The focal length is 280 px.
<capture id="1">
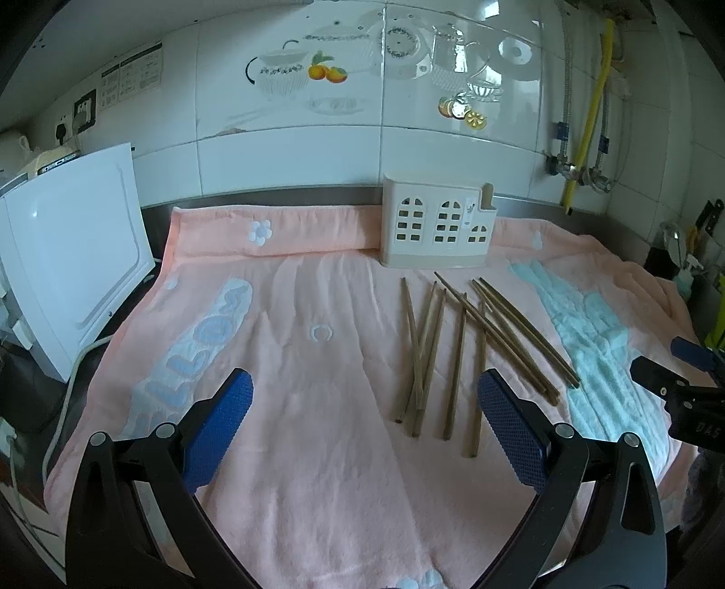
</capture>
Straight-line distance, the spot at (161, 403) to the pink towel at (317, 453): 0.17 m.
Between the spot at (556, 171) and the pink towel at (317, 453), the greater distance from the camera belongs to the spot at (556, 171).
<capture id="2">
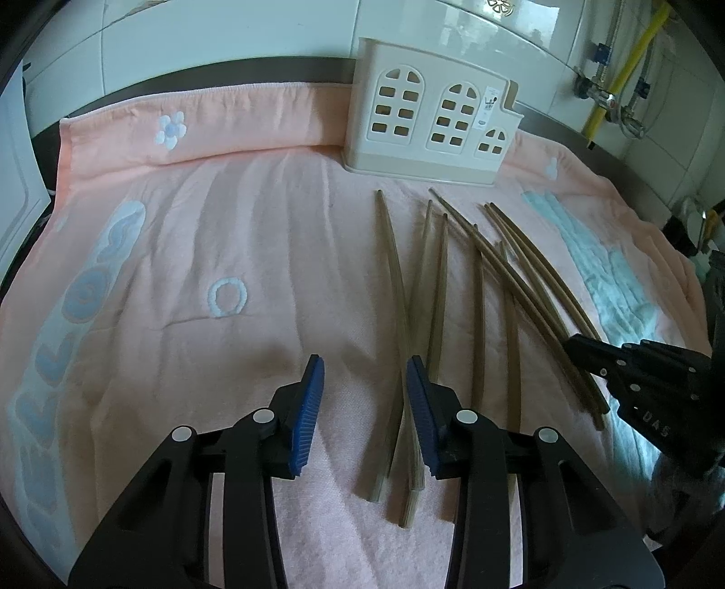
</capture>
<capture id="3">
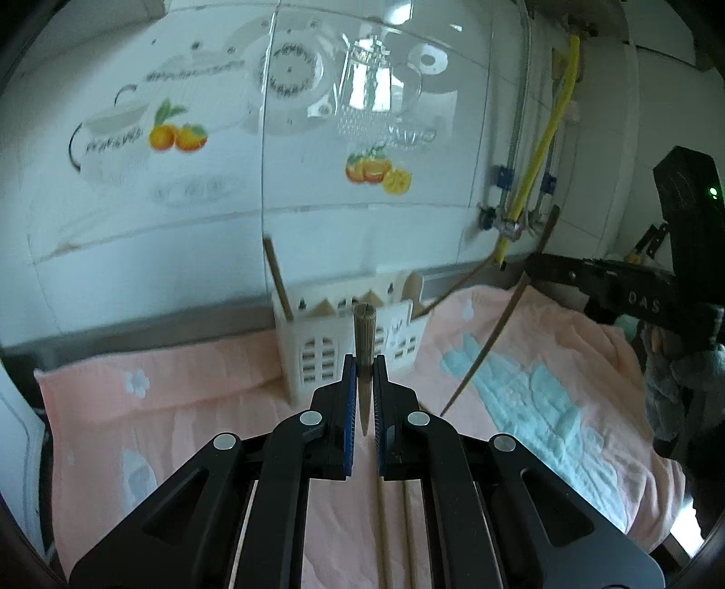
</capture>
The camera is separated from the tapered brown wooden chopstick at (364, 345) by 0.11 m.
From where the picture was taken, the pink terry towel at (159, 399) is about 0.28 m away.
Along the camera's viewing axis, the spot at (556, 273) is 0.15 m out.
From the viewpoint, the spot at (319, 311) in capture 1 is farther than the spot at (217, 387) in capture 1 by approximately 0.11 m.
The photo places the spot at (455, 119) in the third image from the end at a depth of 0.42 m.
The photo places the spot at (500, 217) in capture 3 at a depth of 0.44 m.
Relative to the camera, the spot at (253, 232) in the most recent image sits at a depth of 0.30 m.
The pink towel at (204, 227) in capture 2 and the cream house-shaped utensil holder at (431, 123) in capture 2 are 0.23 m apart.
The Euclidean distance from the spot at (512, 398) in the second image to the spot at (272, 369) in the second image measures 0.14 m.
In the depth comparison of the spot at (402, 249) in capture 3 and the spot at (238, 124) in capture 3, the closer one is the spot at (238, 124) in capture 3.
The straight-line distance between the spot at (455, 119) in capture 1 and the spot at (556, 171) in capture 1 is 0.26 m.
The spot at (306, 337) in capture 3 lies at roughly 0.28 m from the camera.
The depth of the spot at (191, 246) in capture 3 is 0.27 m.
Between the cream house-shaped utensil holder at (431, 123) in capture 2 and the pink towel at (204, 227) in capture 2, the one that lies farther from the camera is the cream house-shaped utensil holder.
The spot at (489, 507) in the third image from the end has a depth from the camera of 0.15 m.
